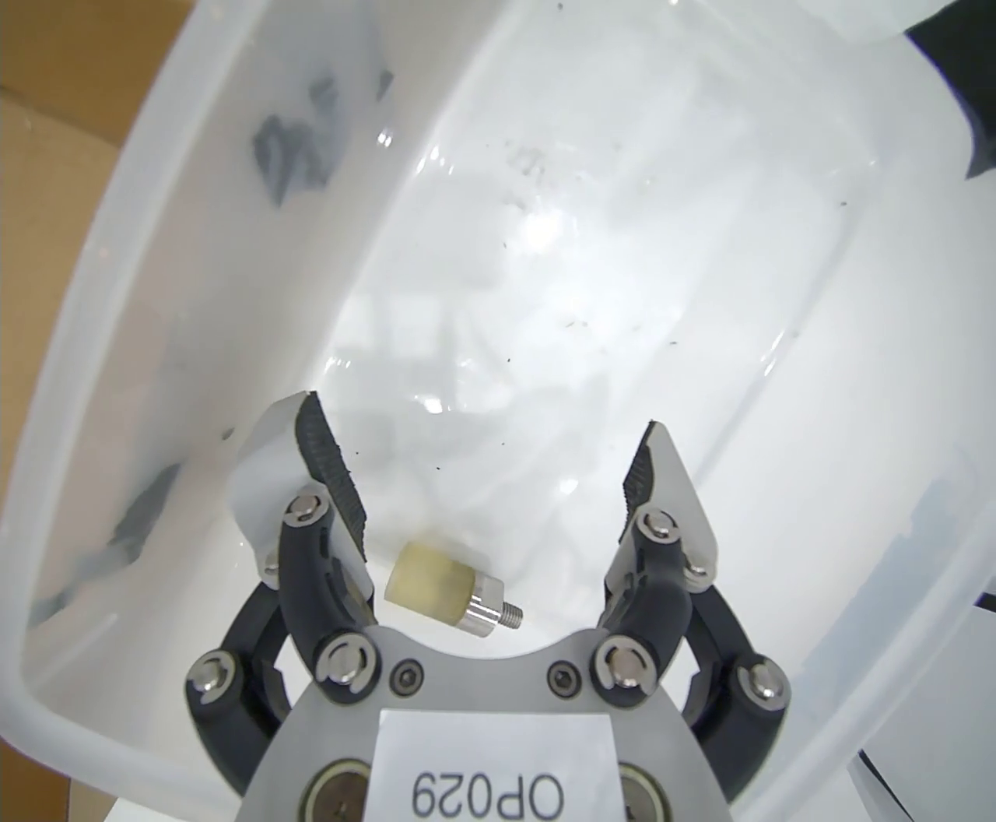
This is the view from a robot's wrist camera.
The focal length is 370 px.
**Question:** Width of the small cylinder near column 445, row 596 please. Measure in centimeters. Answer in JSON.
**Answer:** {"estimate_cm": 2.6}

